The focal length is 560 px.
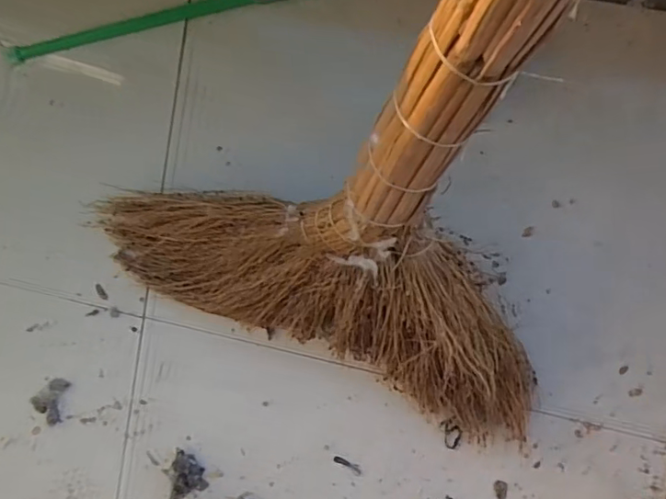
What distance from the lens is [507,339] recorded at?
44.8 centimetres

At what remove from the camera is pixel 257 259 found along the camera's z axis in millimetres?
426

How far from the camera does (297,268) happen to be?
408mm

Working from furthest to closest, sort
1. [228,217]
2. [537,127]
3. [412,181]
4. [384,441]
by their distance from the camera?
1. [384,441]
2. [537,127]
3. [228,217]
4. [412,181]

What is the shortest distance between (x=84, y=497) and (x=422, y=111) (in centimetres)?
58.7

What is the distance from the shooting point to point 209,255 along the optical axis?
46.5cm

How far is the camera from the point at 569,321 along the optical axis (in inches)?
19.32

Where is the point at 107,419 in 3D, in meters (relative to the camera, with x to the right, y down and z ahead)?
(-0.227, 0.172, 0.592)

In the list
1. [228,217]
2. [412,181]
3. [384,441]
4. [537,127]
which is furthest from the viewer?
[384,441]

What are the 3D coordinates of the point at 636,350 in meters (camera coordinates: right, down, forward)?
(0.268, 0.089, 0.483)

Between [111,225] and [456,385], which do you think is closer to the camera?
[456,385]

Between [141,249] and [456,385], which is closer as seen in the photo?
[456,385]

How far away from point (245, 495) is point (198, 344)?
6.27 inches

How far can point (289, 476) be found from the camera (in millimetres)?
568

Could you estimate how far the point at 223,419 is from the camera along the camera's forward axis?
571 mm

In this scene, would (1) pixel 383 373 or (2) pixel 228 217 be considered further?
(1) pixel 383 373

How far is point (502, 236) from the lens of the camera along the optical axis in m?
0.489

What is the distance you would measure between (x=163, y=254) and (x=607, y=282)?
1.303ft

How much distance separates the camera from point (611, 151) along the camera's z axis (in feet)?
1.529

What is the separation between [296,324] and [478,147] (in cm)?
21.9

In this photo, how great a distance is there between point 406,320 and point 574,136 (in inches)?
8.95

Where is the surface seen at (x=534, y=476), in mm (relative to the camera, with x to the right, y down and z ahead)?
(187, 209, 515)

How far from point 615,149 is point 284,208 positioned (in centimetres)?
29.3
